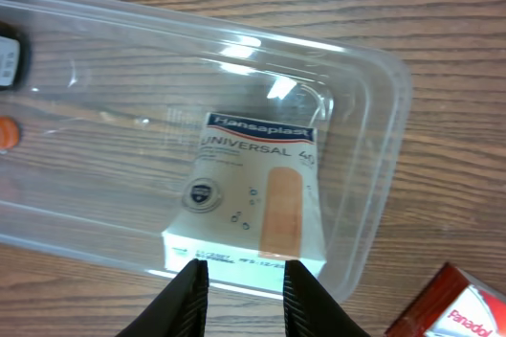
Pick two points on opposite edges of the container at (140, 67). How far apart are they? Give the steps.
True size ≈ 22.3 cm
Edge pixels: (132, 270), (180, 13)
Size in the image = √((180 − 132)² + (270 − 13)²) = 261 px
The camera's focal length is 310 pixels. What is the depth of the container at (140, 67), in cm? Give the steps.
Depth = focal length × true size ÷ size in the image = 310 × 22.3 ÷ 261 = 26.5 cm
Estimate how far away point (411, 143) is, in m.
0.238
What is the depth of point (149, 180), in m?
0.264
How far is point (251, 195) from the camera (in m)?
0.167
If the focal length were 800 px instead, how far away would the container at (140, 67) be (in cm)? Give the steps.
Depth = focal length × true size ÷ size in the image = 800 × 22.3 ÷ 261 = 68.4 cm
